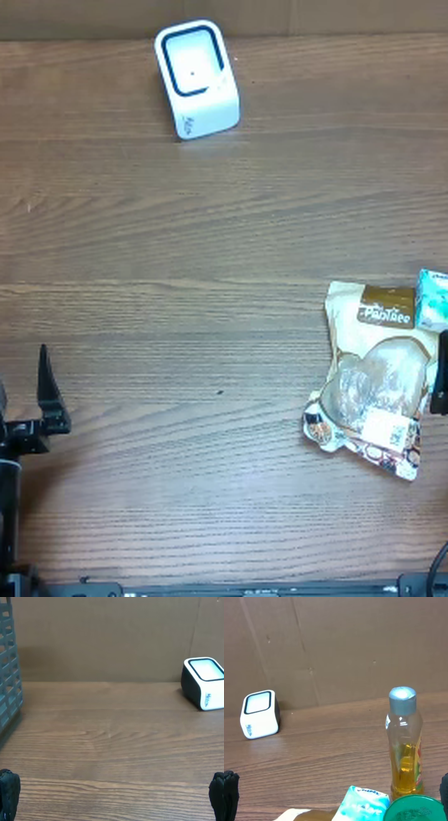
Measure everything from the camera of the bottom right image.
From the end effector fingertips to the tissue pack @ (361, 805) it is 152 millimetres.
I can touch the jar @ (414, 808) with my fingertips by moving 66 millimetres to the right, 94 millimetres down and 62 millimetres forward.
